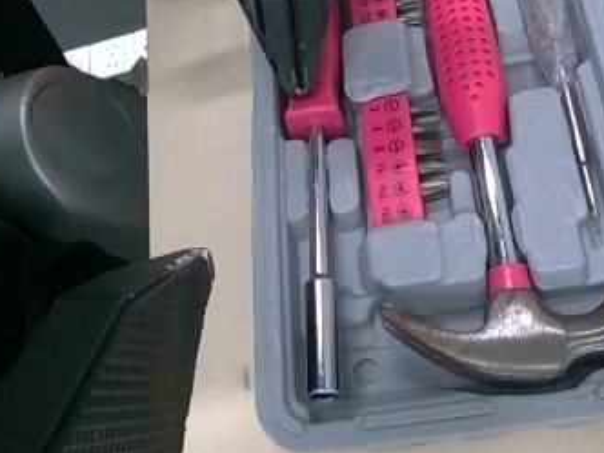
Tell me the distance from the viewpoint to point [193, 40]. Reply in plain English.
The camera is separated from point [193, 40] by 30.1cm.

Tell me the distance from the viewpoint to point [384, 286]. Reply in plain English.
The camera is separated from point [384, 286] by 20.7cm.

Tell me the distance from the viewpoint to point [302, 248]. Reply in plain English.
The camera is separated from point [302, 248] by 22.7cm.

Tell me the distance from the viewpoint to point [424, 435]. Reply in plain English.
The camera is separated from point [424, 435] by 18.7cm.

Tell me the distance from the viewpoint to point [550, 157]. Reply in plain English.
The camera is separated from point [550, 157] by 20.8cm.

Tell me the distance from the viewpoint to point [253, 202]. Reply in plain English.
The camera is separated from point [253, 202] by 22.6cm.

